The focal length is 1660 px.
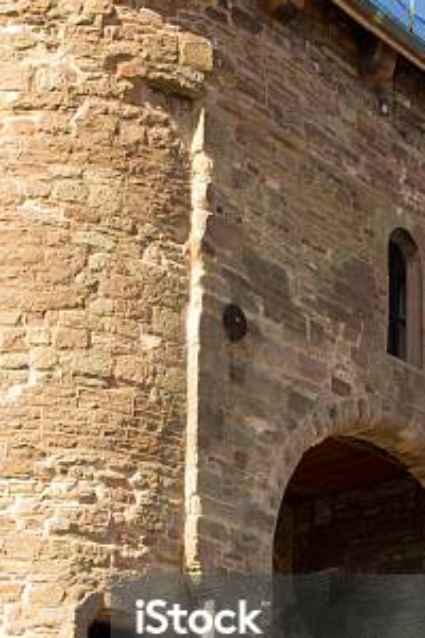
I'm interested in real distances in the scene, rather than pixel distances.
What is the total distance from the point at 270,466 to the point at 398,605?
3609 millimetres

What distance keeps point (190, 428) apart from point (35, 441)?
3.88 feet

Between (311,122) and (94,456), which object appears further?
(311,122)

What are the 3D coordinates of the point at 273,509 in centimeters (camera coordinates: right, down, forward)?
(46, 144, 1257)

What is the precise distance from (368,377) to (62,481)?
3.71m

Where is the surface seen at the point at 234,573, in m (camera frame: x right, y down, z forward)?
(0.16, 1.84, 11.99)

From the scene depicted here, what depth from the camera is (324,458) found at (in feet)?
52.8

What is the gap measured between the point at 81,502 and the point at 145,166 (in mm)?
2618

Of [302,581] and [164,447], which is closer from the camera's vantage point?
[164,447]

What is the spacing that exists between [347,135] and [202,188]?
7.74 feet

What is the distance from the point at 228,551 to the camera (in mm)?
11991

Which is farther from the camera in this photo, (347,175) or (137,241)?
(347,175)

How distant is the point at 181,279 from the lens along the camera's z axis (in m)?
12.3

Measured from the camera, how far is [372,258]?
14.5 m

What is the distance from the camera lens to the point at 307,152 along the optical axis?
13.9 metres

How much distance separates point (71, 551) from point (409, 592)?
5.30 m

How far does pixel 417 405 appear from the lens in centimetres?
1469

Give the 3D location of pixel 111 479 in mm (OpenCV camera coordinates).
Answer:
(-699, 1110, 11477)

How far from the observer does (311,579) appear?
16019 mm

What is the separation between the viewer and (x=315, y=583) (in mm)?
15893

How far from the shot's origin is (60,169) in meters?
12.1
